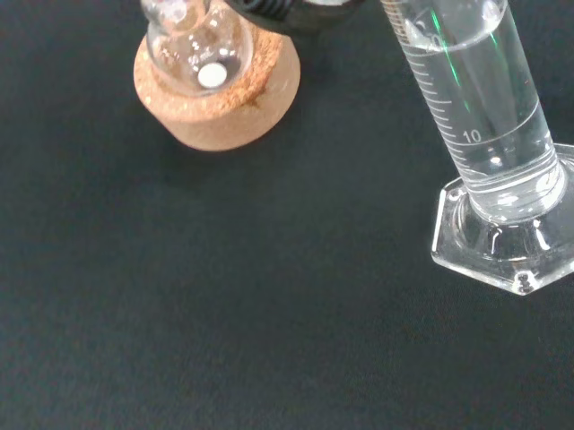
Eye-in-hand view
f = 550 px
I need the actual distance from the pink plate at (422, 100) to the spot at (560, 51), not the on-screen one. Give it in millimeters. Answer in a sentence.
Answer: The camera can't see the pink plate from here.
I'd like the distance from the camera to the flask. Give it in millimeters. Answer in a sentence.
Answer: The flask lies at roughly 244 millimetres from the camera.
